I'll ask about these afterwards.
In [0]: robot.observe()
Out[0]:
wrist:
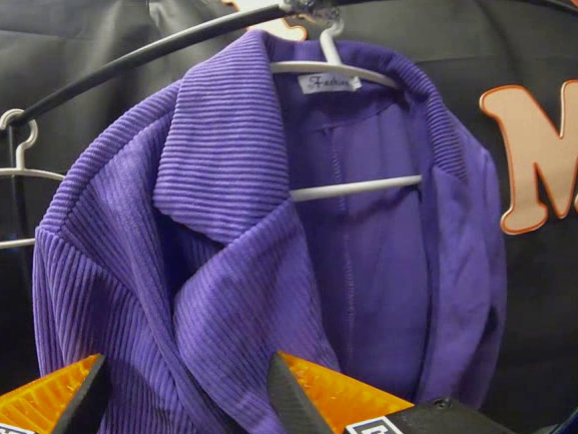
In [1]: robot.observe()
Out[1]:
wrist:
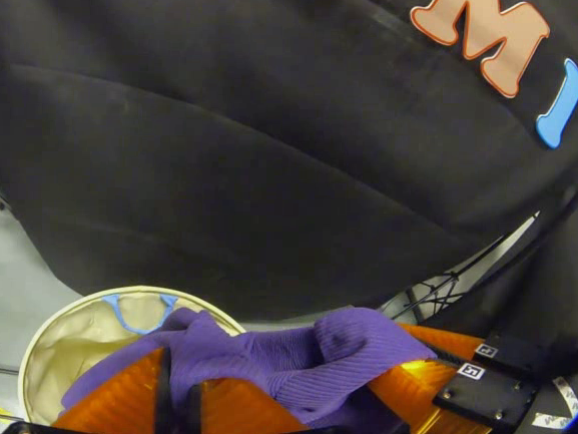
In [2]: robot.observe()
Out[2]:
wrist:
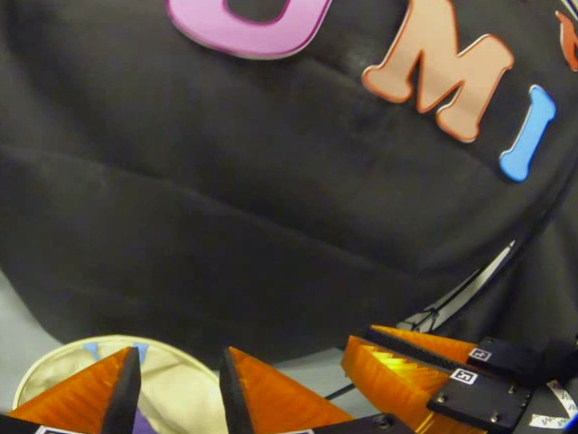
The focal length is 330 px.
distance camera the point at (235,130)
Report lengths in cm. 50.8
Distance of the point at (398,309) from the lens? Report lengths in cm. 77.1
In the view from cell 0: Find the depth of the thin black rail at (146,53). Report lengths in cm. 21.9
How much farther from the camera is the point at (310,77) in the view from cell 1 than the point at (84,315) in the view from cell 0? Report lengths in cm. 35.4
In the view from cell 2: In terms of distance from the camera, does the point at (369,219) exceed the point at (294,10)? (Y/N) Y
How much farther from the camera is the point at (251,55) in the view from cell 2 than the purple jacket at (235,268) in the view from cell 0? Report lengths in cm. 33.3
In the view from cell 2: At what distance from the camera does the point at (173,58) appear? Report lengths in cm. 42.4
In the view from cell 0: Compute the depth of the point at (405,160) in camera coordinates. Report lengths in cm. 22.3
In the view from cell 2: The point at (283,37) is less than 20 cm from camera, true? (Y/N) N
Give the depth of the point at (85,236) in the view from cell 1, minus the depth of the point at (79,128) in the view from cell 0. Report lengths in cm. 9.0
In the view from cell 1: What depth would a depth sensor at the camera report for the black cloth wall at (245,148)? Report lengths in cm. 52.2
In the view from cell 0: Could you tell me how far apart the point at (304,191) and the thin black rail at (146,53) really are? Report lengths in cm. 18.9
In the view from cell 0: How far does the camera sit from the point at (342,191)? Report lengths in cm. 19.0
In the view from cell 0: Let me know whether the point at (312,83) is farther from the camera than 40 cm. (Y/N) N
